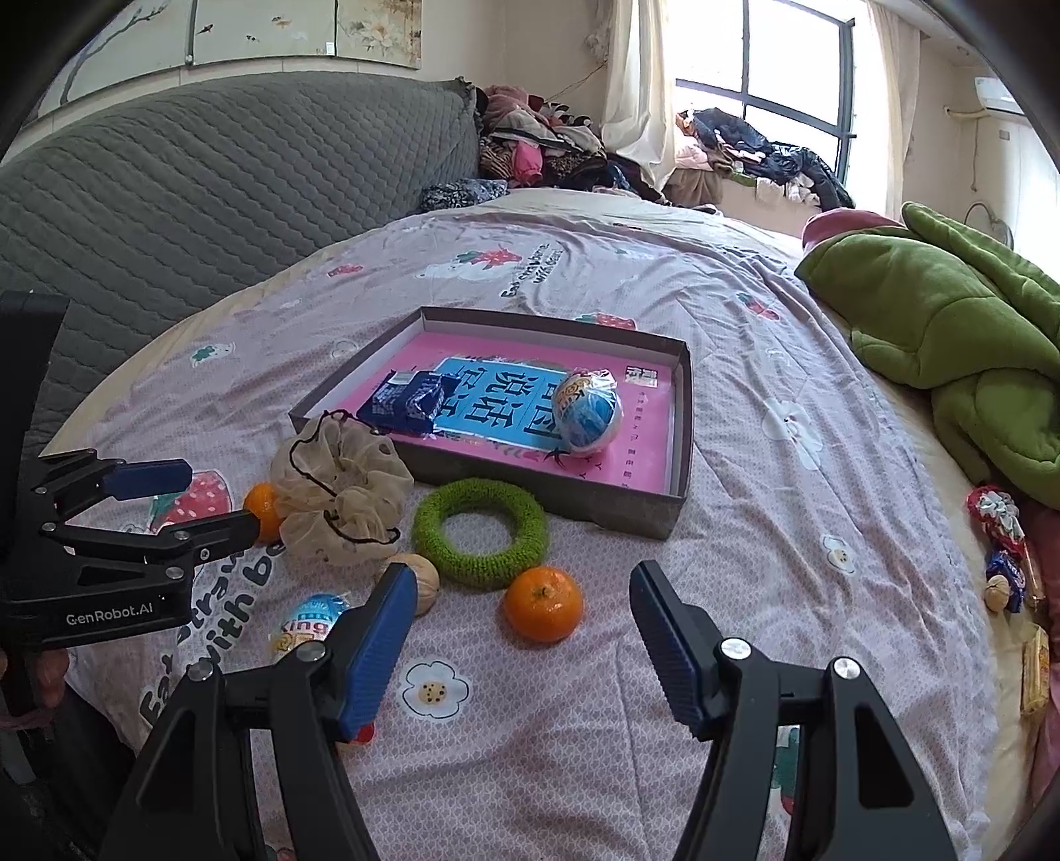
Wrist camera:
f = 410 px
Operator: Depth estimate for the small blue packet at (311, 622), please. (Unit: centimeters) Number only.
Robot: 15.3
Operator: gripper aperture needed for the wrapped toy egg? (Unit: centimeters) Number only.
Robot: 4.6
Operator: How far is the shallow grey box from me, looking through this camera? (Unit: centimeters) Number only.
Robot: 23.9
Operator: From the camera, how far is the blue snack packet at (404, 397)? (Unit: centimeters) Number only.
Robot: 30.7
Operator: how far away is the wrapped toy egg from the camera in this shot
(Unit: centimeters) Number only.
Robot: 25.9
